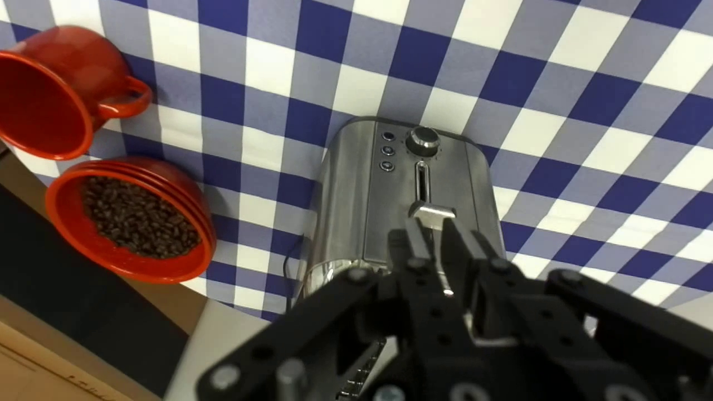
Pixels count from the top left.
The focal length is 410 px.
If this photo were flipped upside down, would the lever appear below the round knob? no
In top-left-origin pixel coordinates, is the y of the lever minus the y of the round knob positive or negative? positive
